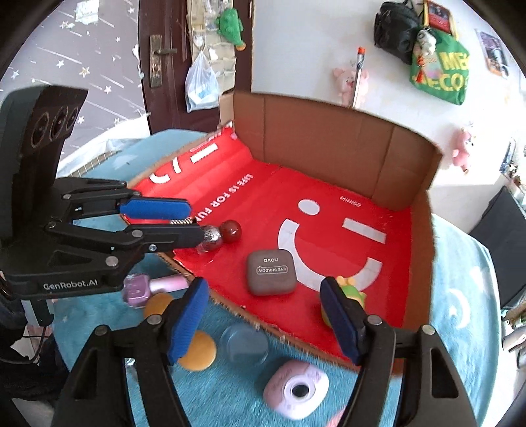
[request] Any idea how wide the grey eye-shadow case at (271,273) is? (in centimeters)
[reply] 4.8 cm
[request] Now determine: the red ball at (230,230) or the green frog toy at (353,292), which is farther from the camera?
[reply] the red ball
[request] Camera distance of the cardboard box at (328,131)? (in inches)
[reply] 10.5 in
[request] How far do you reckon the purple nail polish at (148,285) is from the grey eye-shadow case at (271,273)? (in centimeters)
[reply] 12.8 cm
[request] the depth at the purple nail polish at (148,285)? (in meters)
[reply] 0.177 m
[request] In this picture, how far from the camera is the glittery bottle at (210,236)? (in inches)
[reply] 8.3 in
